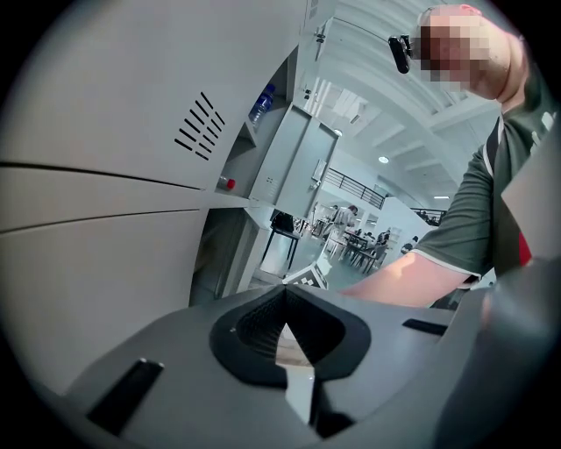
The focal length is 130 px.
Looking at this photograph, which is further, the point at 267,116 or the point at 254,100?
the point at 267,116

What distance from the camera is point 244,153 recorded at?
45.1 centimetres

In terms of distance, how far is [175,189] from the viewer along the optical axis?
0.123m

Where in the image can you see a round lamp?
(383, 160)

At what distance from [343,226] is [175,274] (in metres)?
3.693

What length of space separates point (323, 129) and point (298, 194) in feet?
1.020

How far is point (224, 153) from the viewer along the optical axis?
19.1 cm

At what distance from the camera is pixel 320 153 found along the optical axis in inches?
20.21

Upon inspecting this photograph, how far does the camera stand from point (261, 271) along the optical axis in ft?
4.360

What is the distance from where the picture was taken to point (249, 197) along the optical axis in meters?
0.456

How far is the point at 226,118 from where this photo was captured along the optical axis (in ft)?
0.493

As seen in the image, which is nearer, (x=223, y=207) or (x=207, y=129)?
(x=207, y=129)

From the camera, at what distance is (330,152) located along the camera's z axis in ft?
1.725

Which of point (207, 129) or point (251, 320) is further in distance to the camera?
point (207, 129)

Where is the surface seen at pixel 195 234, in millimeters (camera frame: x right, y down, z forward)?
(-147, 20, 202)

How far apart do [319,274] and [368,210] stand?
7.344 metres

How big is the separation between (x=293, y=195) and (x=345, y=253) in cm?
390.7

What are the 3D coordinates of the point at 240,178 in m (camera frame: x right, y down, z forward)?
(-0.153, -0.163, 0.462)
